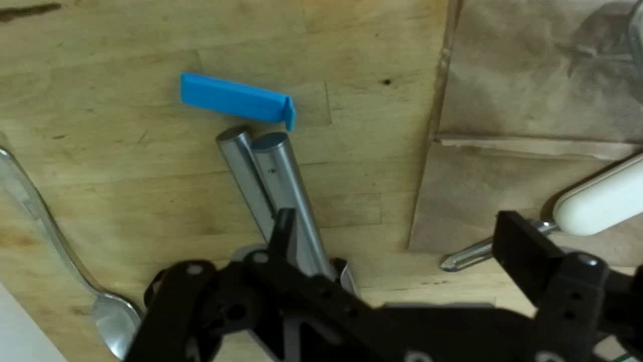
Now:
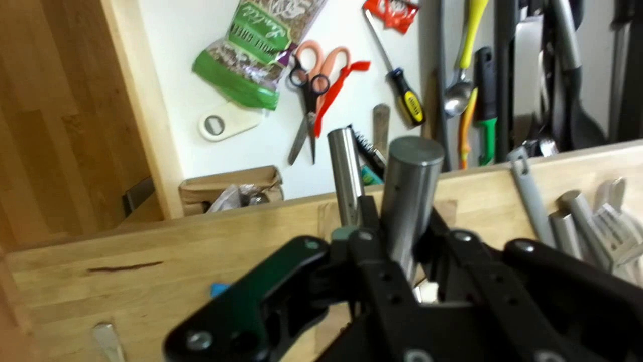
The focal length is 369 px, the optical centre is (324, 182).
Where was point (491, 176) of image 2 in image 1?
out of view
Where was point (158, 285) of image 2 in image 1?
[67, 69]
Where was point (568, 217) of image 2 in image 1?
out of view
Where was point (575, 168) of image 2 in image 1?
out of view
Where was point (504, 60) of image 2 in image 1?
out of view
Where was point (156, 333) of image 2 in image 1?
[91, 174]
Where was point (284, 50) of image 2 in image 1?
out of view
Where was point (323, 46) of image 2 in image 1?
out of view
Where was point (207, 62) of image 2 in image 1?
out of view
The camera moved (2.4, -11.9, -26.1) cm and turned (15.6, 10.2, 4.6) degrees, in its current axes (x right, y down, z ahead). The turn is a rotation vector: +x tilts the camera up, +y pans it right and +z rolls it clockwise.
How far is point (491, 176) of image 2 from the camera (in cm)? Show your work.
Match in image 1: out of view, so can't triangulate
Estimated depth ≈ 43.8 cm
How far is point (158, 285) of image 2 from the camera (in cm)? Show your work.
Match in image 1: (67, 69)
Lens distortion: small
Without the rotation = (67, 69) rotated by (-15.6, -10.2, -4.6) degrees = (-37, 190)
Disparity in x = -37 - 158 = -195 px
Pixels from centre = -37 - 324 = -361 px
Depth = (focal length · move right - pixels from centre · move ahead) / disparity = (369 · 2.4 - (-361) · (-26.1)) / (-195) = (885.6 - 9422.1) / (-195) = -8536.5 / (-195) = 43.8 cm
